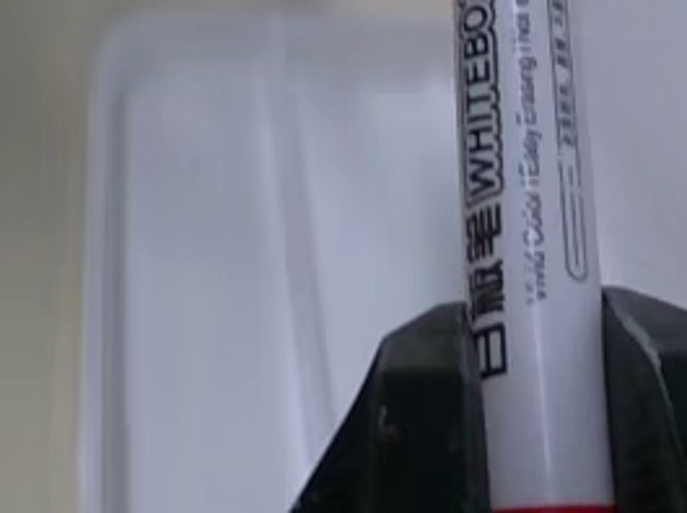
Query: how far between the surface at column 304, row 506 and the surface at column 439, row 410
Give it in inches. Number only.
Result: 0.5
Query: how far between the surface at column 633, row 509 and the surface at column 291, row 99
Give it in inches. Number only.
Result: 6.8
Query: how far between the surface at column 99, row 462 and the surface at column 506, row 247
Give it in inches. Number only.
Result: 4.6
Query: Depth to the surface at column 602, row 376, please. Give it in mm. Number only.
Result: 89
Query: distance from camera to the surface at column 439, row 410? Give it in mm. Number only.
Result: 74
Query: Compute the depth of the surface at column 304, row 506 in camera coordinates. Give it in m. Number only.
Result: 0.072
